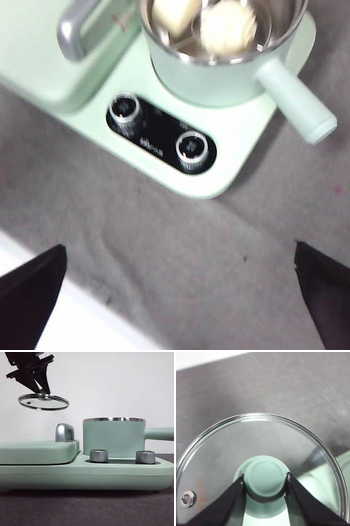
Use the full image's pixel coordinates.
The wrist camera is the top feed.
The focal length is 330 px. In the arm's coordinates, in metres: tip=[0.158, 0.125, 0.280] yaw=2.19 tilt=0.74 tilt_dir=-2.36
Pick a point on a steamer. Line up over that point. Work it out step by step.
Steamer: at (233, 77)
Spot straight below the gripper: (213, 284)
Gap right in the picture ≈ 0.029 m
Gap up in the picture ≈ 0.176 m
Picture right, in the arm's axes = (cos(yaw), sin(yaw)) = (cos(2.19), sin(2.19)) = (-0.580, 0.814)
Picture up, in the arm's axes = (-sin(yaw), cos(yaw)) = (-0.814, -0.580)
Move = gap right * picture right + gap up * picture up = 0.029 * (-0.580, 0.814) + 0.176 * (-0.814, -0.580) = (-0.160, -0.078) m
Goal = tip + move = (0.158, 0.125) + (-0.160, -0.078) = (-0.002, 0.047) m
Distance to move = sqrt((-0.160)^2 + (-0.078)^2) = 0.178 m
Lined up already (within 0.02 m)? 0.178 >= 0.02, so no
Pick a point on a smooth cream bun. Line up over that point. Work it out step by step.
Smooth cream bun: at (175, 13)
Spot straight below the gripper: (213, 284)
Gap right in the picture ≈ -0.027 m
Gap up in the picture ≈ 0.249 m
Picture right, in the arm's axes = (cos(yaw), sin(yaw)) = (cos(2.19), sin(2.19)) = (-0.580, 0.814)
Picture up, in the arm's axes = (-sin(yaw), cos(yaw)) = (-0.814, -0.580)
Move = gap right * picture right + gap up * picture up = -0.027 * (-0.580, 0.814) + 0.249 * (-0.814, -0.580) = (-0.187, -0.166) m
Goal = tip + move = (0.158, 0.125) + (-0.187, -0.166) = (-0.029, -0.041) m
Distance to move = sqrt((-0.187)^2 + (-0.166)^2) = 0.250 m
Lined up already (within 0.02 m)? 0.250 >= 0.02, so no
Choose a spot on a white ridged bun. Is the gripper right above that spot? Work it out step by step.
White ridged bun: at (229, 25)
Spot straight below the gripper: (213, 284)
Gap right in the picture ≈ 0.026 m
Gap up in the picture ≈ 0.232 m
Picture right, in the arm's axes = (cos(yaw), sin(yaw)) = (cos(2.19), sin(2.19)) = (-0.580, 0.814)
Picture up, in the arm's axes = (-sin(yaw), cos(yaw)) = (-0.814, -0.580)
Move = gap right * picture right + gap up * picture up = 0.026 * (-0.580, 0.814) + 0.232 * (-0.814, -0.580) = (-0.204, -0.113) m
Goal = tip + move = (0.158, 0.125) + (-0.204, -0.113) = (-0.046, 0.012) m
Distance to move = sqrt((-0.204)^2 + (-0.113)^2) = 0.233 m
Lined up (within 0.02 m)? 0.233 >= 0.02, so no
